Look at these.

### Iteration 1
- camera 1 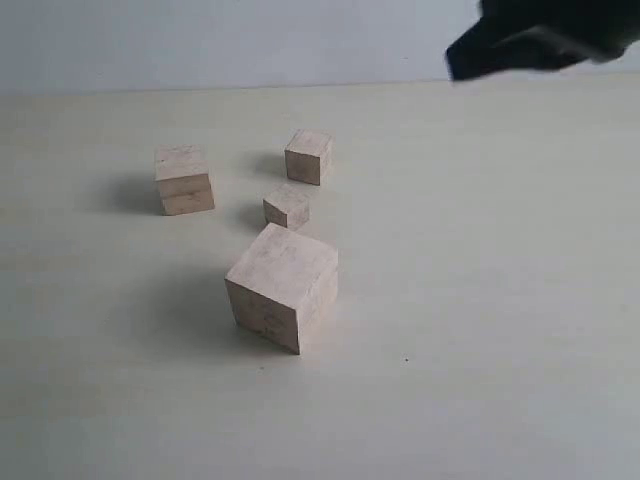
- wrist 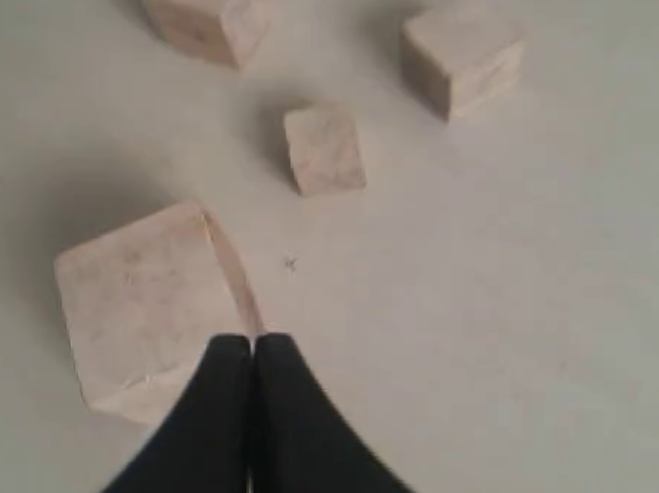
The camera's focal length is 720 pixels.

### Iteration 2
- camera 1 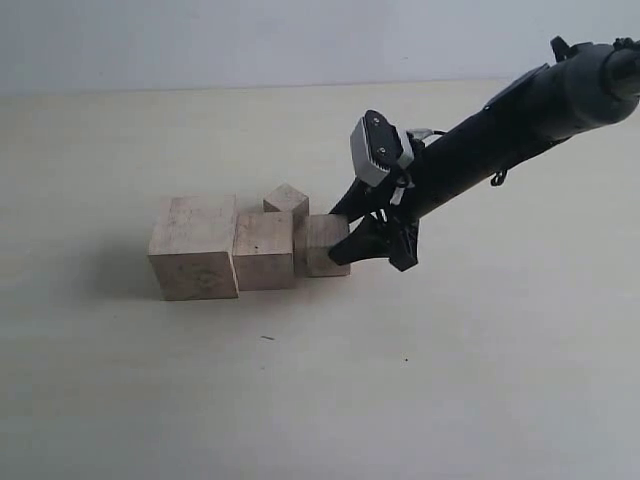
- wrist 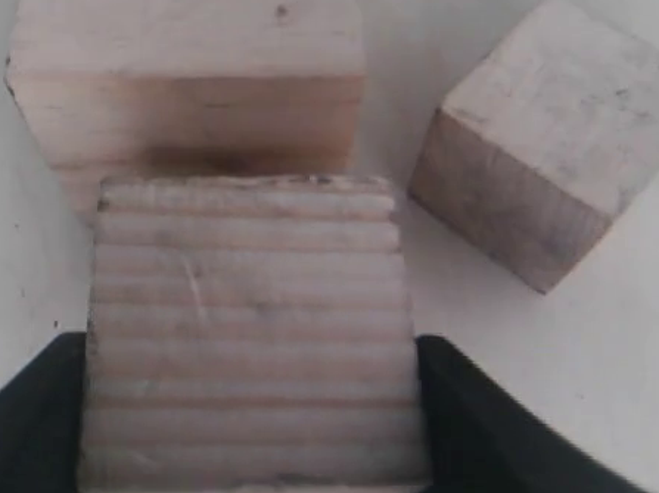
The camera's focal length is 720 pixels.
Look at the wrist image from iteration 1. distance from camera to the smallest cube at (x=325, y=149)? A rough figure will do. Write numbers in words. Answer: four hundred two millimetres
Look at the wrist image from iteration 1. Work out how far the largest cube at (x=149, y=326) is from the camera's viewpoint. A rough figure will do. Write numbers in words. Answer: three hundred twenty-seven millimetres
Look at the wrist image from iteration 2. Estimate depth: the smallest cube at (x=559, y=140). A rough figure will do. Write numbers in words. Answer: one hundred thirty-four millimetres
